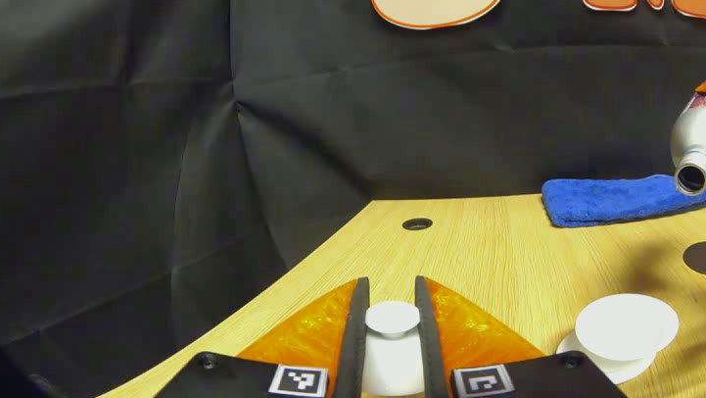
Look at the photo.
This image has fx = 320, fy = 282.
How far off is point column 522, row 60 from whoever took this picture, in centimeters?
Close to 45.0 cm.
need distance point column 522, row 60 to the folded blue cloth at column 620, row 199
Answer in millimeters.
Around 344 mm.
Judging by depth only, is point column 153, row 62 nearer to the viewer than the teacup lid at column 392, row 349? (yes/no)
no
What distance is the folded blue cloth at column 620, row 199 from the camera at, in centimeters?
The folded blue cloth at column 620, row 199 sits about 40.7 cm away.
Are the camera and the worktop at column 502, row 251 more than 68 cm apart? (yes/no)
no
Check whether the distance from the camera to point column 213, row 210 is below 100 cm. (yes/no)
yes
